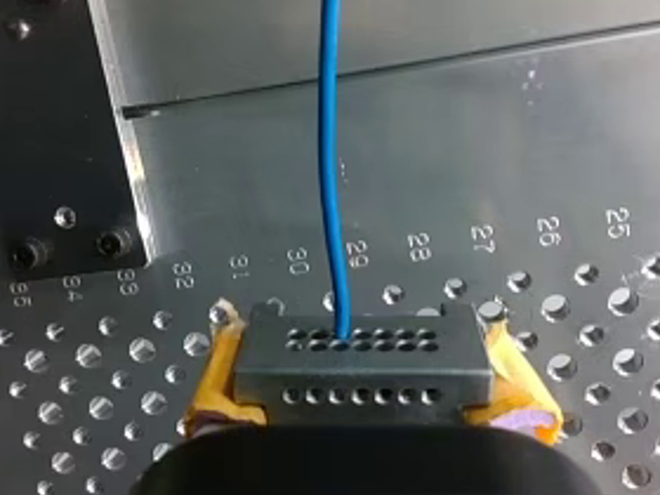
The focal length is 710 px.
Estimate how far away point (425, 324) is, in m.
0.121
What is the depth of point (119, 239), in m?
0.230
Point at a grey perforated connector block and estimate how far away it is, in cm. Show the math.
Location: (399, 375)
Endpoints: (236, 364), (489, 364)
Size in pixels = 489 - 236 = 253 px
Actual size ≈ 4.0 cm
Depth = focal length × actual size / size in pixels = 710 × 4.0 / 253 = 11.2 cm
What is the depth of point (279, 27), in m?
0.214
